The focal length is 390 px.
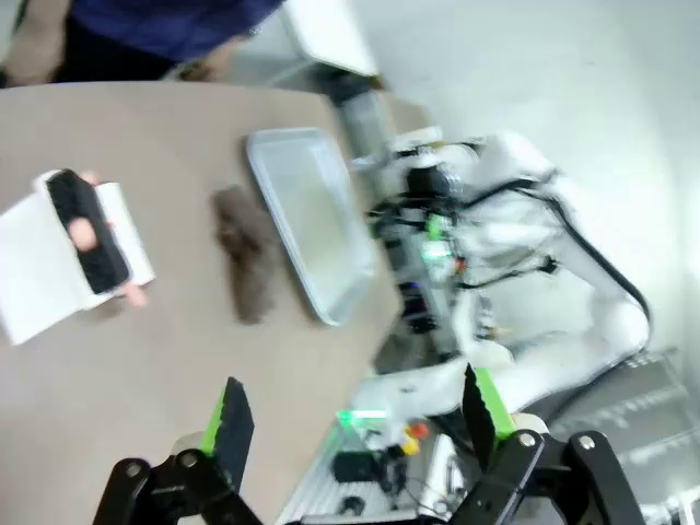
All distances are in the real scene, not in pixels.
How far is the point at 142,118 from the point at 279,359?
38.7cm

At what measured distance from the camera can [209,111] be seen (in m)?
0.54

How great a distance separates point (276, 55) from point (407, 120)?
3.203 feet

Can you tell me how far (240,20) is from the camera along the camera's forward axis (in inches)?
18.80

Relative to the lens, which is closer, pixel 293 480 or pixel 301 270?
pixel 293 480

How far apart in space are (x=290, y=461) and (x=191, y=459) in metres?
0.48

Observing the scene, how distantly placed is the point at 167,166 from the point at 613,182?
3675 millimetres

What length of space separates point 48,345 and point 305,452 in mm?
402

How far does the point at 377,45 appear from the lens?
3.40 metres

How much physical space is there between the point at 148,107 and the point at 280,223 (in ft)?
0.92

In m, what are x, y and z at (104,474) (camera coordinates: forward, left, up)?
(0.283, 0.235, -0.177)

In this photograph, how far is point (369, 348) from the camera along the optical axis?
83.1cm

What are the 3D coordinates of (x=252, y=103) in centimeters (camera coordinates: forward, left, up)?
(65.2, 19.2, 32.7)

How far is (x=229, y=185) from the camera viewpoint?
1.827ft

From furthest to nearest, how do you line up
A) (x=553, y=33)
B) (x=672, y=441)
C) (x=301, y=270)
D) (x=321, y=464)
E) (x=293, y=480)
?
1. (x=553, y=33)
2. (x=672, y=441)
3. (x=321, y=464)
4. (x=301, y=270)
5. (x=293, y=480)

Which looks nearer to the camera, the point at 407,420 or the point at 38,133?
the point at 38,133

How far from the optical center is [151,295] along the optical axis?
396mm

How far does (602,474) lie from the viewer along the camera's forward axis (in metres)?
0.08

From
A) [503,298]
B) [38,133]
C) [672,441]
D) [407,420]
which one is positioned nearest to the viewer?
[38,133]

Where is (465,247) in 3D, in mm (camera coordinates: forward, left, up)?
(2043, -574, 188)

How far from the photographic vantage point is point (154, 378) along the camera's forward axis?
37.1cm

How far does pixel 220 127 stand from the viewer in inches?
22.17

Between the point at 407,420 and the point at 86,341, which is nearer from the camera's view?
the point at 86,341
